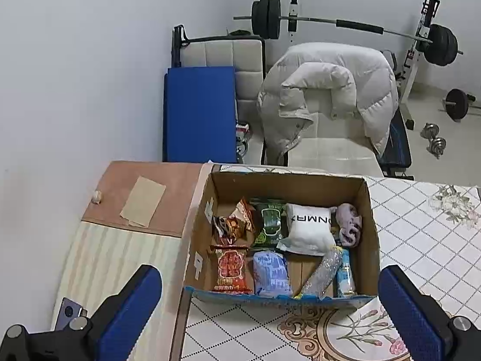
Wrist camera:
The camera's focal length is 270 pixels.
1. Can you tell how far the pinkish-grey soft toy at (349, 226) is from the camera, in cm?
Maybe 51.5 centimetres.
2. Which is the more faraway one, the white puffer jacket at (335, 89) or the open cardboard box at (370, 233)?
The white puffer jacket is more distant.
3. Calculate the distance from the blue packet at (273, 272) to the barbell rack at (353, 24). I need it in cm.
That's roughly 170.8 centimetres.
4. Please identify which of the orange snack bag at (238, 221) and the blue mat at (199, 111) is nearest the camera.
That's the orange snack bag.
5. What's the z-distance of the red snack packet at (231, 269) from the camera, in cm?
Approximately 48.9 centimetres.
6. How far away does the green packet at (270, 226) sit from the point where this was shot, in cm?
53.6 centimetres or so.
